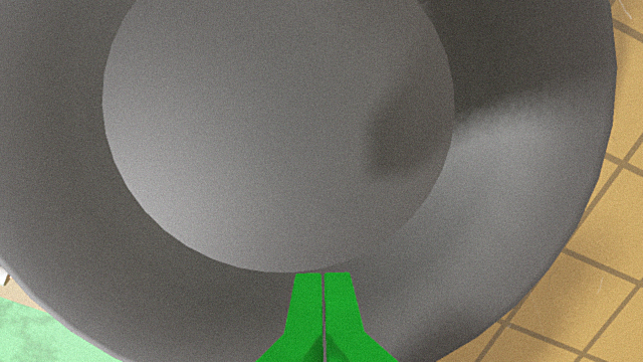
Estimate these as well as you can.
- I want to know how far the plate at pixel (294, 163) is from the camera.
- about 203 millimeters
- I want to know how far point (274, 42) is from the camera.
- about 185 millimeters
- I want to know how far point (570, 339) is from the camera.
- about 243 millimeters
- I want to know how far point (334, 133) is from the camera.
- about 198 millimeters
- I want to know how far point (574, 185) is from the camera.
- about 189 millimeters
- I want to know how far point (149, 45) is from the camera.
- about 185 millimeters
